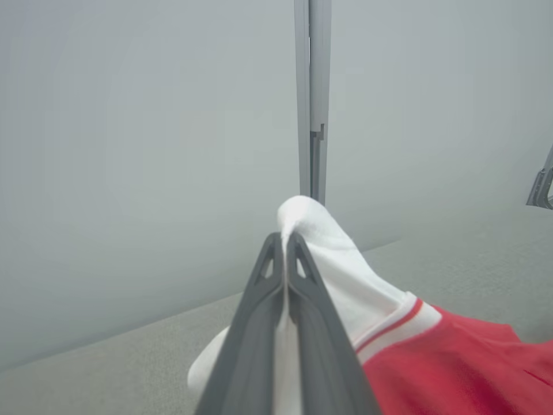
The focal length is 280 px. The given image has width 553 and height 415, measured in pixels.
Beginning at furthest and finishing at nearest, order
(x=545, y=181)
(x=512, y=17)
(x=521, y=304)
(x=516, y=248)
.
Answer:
(x=545, y=181), (x=512, y=17), (x=516, y=248), (x=521, y=304)

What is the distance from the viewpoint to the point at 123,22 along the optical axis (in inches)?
16.12

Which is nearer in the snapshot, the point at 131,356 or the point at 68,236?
the point at 131,356

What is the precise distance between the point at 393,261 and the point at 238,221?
0.33 metres

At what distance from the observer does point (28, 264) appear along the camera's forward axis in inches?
18.74

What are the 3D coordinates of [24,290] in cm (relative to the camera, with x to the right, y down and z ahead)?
(-43.7, 14.3, 48.8)

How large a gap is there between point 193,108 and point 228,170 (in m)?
0.13

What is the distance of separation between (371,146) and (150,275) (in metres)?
0.57

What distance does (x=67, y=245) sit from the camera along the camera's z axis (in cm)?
49.1

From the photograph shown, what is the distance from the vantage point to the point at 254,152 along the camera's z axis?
1.849 feet

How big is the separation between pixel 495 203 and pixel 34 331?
135.5cm

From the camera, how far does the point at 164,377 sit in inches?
10.42

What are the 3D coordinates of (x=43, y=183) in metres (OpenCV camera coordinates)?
(-0.359, -0.038, 0.443)

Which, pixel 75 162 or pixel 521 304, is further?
pixel 75 162

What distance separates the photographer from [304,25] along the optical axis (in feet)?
1.67

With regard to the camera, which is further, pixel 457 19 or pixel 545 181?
pixel 545 181

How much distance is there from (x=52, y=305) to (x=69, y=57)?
1.393 ft

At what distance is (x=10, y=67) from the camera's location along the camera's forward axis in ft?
1.24

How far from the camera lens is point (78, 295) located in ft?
1.74

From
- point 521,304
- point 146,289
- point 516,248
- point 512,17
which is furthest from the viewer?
point 512,17

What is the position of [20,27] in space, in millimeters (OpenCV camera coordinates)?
(-331, -232, 368)

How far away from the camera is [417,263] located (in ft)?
1.26

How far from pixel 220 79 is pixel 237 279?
424 millimetres
